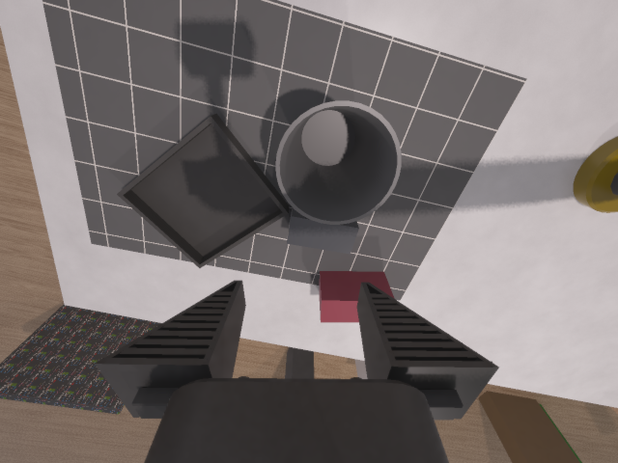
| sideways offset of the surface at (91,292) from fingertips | 323 mm left |
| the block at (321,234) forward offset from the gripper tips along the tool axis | 153 mm |
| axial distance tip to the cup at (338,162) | 195 mm |
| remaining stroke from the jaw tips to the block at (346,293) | 147 mm |
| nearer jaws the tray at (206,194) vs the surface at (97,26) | The tray at (206,194) |
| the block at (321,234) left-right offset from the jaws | 18 mm right |
